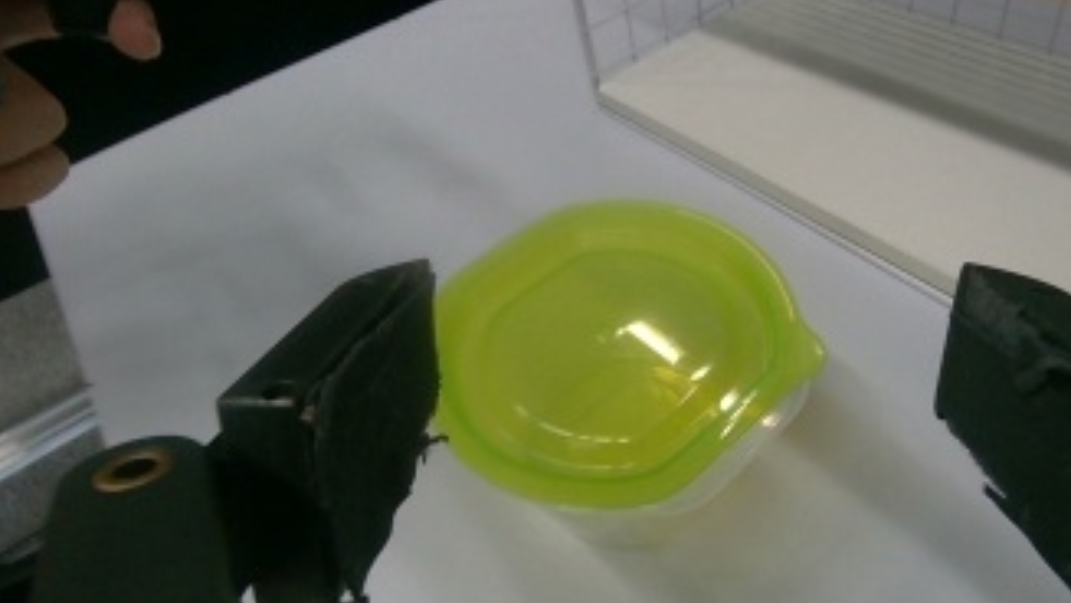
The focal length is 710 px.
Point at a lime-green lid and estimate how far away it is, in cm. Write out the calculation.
Location: (627, 339)
Endpoints: (462, 457), (755, 248)
Apparent size = √((755 - 462)² + (457 - 248)²) = 360 px
Actual size ≈ 9.9 cm
Depth = focal length × actual size / apparent size = 710 × 9.9 / 360 = 19.5 cm
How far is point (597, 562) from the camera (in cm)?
21.5
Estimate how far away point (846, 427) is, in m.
0.234
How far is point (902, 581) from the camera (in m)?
0.198
